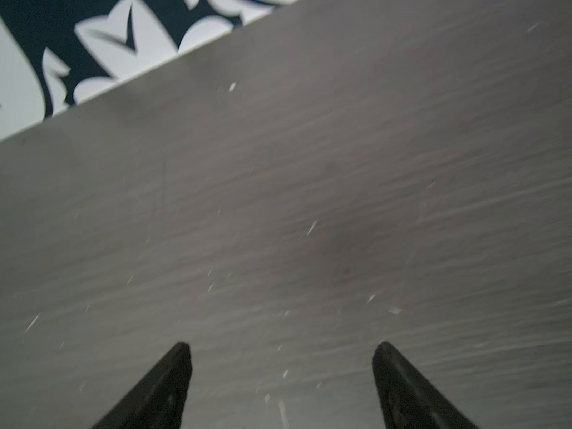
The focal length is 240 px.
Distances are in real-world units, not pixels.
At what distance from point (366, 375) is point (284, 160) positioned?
19.1 centimetres

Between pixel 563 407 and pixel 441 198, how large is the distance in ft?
0.441

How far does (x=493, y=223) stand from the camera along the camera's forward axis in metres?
0.181

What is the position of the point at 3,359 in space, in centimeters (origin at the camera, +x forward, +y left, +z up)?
(27.3, 33.0, -15.9)

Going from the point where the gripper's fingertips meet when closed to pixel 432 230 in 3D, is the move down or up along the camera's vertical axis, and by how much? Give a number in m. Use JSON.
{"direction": "up", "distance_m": 0.039}

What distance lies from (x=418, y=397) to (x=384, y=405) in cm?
1.9

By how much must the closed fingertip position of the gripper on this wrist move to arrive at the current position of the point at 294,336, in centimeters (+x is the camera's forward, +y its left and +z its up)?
(10.0, -0.9, -4.2)

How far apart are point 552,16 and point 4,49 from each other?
0.684m

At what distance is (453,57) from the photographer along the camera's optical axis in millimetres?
241

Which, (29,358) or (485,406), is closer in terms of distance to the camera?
(485,406)

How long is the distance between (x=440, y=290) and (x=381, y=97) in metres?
0.181

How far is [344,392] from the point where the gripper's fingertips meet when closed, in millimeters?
113

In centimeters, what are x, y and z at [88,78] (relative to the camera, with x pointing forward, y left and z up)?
(41.4, 34.2, 22.0)

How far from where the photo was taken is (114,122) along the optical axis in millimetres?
371

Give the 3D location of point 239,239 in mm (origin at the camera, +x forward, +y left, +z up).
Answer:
(238, 47, -24)

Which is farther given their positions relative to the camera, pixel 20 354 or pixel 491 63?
pixel 20 354

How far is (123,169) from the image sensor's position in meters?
0.325

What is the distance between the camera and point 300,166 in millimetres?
247

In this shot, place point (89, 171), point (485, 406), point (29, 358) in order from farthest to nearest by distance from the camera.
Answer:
point (89, 171)
point (29, 358)
point (485, 406)

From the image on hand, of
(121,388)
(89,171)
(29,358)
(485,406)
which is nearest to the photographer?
(485,406)

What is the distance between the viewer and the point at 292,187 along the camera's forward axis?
241mm

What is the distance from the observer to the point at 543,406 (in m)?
0.143

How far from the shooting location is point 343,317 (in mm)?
189

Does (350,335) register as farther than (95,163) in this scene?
No

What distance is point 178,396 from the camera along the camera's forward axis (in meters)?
0.083

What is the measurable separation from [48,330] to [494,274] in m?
0.436

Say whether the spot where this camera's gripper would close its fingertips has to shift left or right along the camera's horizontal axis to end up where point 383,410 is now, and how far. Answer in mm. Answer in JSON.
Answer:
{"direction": "right", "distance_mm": 35}
